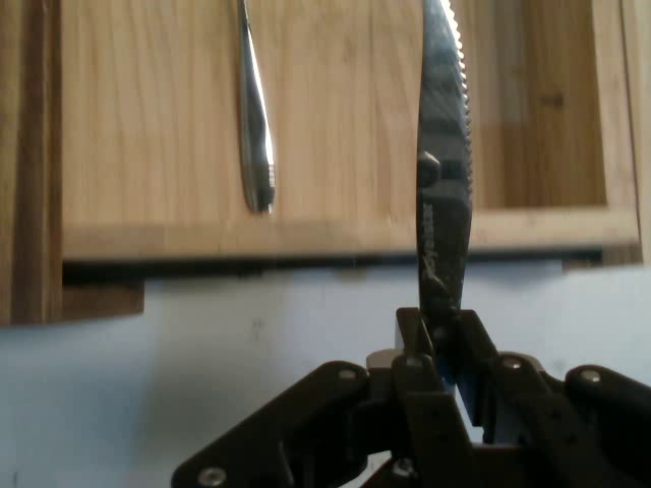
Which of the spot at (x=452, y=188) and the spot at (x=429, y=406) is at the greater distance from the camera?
The spot at (x=452, y=188)

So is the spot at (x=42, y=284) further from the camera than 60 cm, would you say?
No

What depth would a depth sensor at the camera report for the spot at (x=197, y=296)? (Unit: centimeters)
37.6 cm

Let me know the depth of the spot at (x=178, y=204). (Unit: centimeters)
37.6 cm

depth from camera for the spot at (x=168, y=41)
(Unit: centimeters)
39.0 cm

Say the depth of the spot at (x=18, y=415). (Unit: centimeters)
36.7 cm

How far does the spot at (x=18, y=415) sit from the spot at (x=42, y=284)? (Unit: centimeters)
13.8 cm

